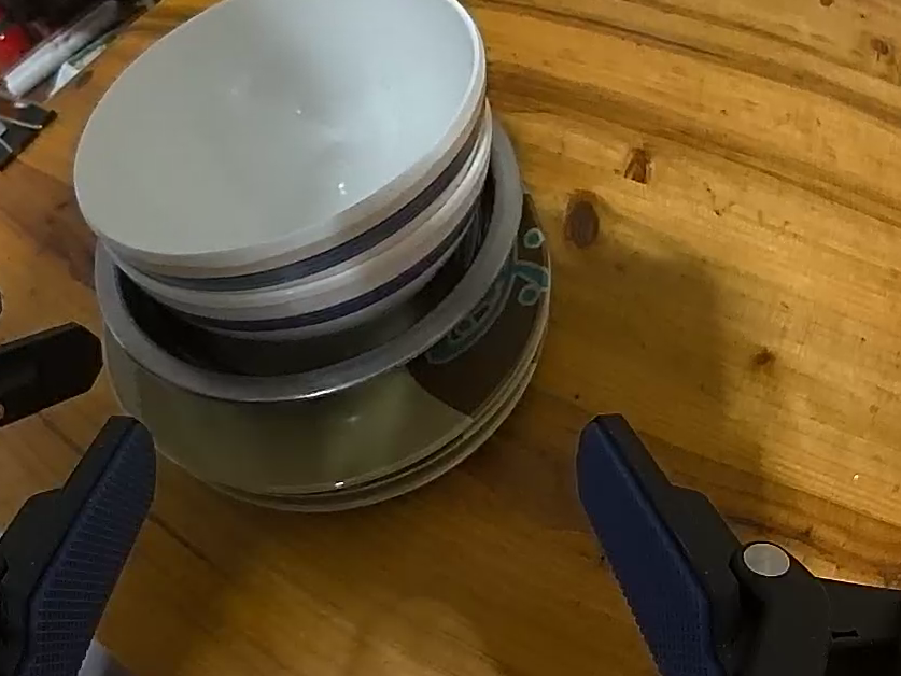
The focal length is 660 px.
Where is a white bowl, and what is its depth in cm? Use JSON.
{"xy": [306, 106], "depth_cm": 20.3}
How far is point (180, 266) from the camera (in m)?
0.138
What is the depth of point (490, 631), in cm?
16.2
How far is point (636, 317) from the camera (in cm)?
21.4
